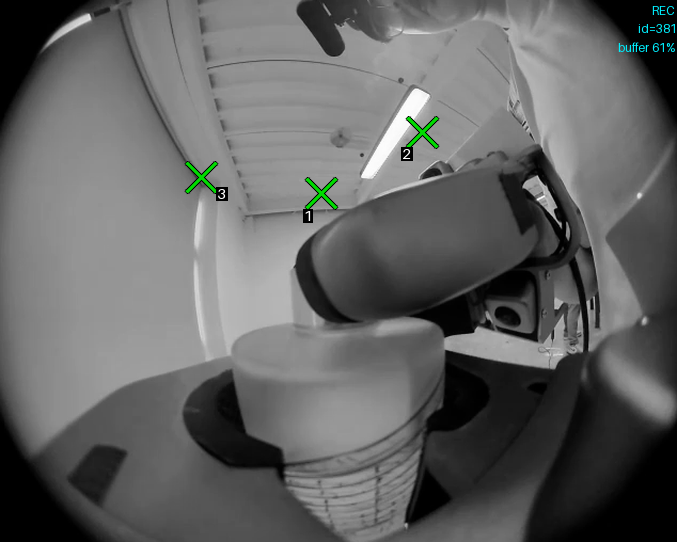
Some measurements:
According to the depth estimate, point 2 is 5.5 feet from the camera.
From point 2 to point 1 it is 6.4 feet.
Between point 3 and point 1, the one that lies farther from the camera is point 1.
